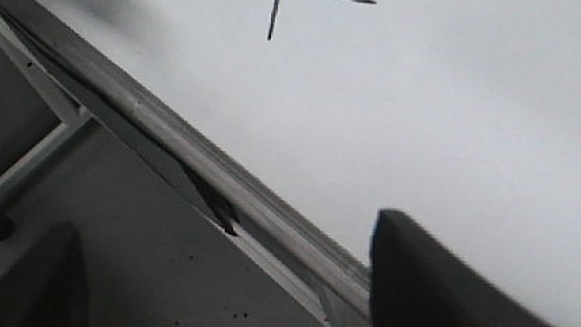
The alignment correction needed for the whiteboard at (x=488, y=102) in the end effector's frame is 9.5 centimeters to the right and 2.3 centimeters down.
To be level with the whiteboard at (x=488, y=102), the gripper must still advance 12.9 centimeters.
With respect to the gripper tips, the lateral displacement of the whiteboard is 9.5 centimeters to the right.
